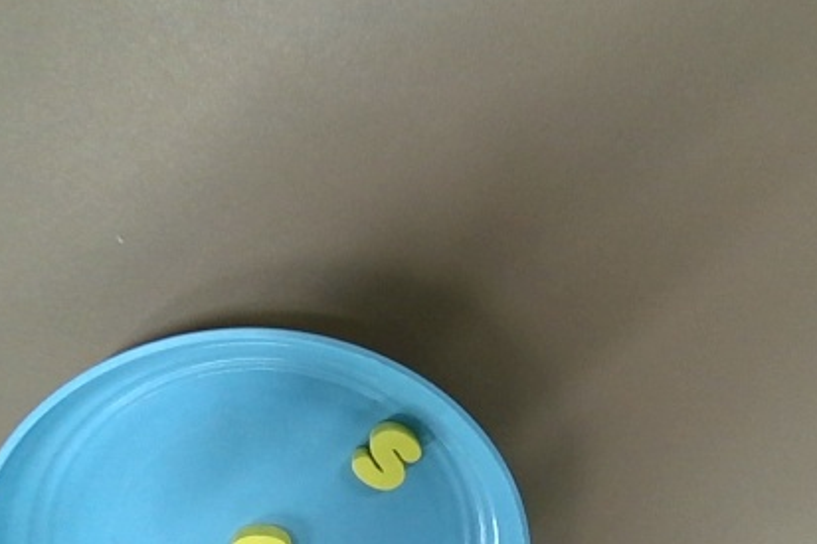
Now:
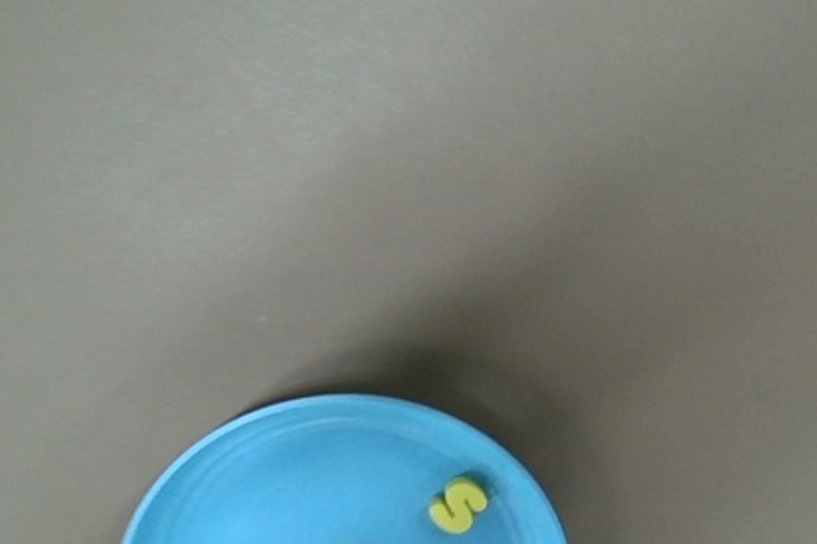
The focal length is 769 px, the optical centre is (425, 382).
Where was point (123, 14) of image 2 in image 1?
out of view
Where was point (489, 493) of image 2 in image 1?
[424, 440]
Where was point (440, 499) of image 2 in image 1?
[364, 450]
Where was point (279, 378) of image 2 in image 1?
[156, 311]
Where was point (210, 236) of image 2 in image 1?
[48, 129]
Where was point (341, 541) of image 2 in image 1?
[248, 507]
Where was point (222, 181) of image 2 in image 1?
[56, 53]
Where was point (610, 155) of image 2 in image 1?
[558, 9]
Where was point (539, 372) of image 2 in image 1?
[479, 291]
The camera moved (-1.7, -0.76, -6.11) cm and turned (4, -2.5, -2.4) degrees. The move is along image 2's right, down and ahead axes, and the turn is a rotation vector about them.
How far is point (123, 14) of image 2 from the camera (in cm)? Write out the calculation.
Same point in image 1: out of view, so can't triangulate
Depth: about 28.3 cm
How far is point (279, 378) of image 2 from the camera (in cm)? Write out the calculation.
Same point in image 1: (156, 311)
Lens distortion: small
Corrected for the turn = (156, 311) rotated by (-4, 2.5, 2.4) degrees = (196, 355)
Disparity in x = 196 - 279 = -83 px
Pixels from centre = 196 - 425 = -229 px
Depth = (focal length * move right - pixels from centre * move ahead) / disparity = (769 * (-1.7) - (-229) * (-6.11)) / (-83) = (-1307.3 - 1399.19) / (-83) = -2706.49 / (-83) = 32.6 cm
